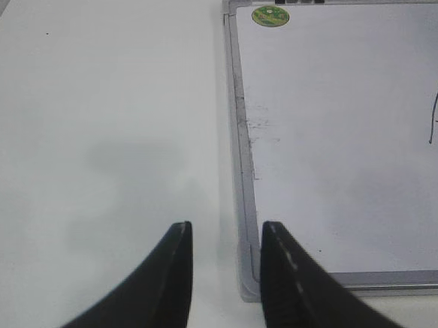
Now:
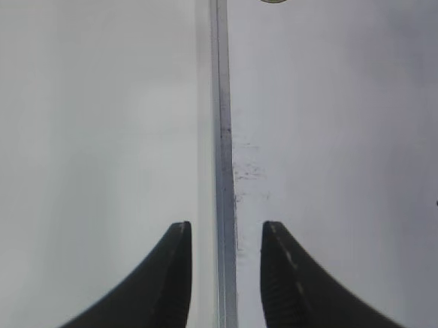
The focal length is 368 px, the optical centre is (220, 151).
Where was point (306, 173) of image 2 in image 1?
[309, 123]
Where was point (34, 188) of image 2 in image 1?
[83, 137]
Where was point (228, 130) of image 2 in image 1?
[242, 98]
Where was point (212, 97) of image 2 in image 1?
[228, 79]
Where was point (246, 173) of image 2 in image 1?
[259, 124]
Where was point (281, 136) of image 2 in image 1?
[285, 100]
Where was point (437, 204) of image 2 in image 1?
[429, 142]
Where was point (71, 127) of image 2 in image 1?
[117, 99]
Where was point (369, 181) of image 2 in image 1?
[365, 128]
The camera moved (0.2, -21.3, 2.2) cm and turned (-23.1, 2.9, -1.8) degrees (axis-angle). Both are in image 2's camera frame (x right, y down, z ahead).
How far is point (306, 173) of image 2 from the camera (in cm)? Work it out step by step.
In image 1: (309, 123)
Lens distortion: small
Corrected for the turn = (309, 123) rotated by (23.1, -2.9, 1.8) degrees = (302, -36)
Disparity in y = -36 − 173 = -209 px
Pixels from centre = -36 − 151 = -187 px
Depth = (focal length × move down − pixels from centre × move ahead) ÷ disparity = (368 × (-21.3) − (-187) × 2.2) ÷ (-209) = (-7838.4 − (-411.4)) ÷ (-209) = -7427 ÷ (-209) = 35.5 cm
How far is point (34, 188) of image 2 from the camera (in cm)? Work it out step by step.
In image 1: (83, 137)
Lens distortion: small
Corrected for the turn = (83, 137) rotated by (23.1, -2.9, 1.8) degrees = (48, -30)
Disparity in y = -30 − 188 = -218 px
Pixels from centre = -30 − 151 = -181 px
Depth = (focal length × move down − pixels from centre × move ahead) ÷ disparity = (368 × (-21.3) − (-181) × 2.2) ÷ (-218) = (-7838.4 − (-398.2)) ÷ (-218) = -7440.2 ÷ (-218) = 34.1 cm
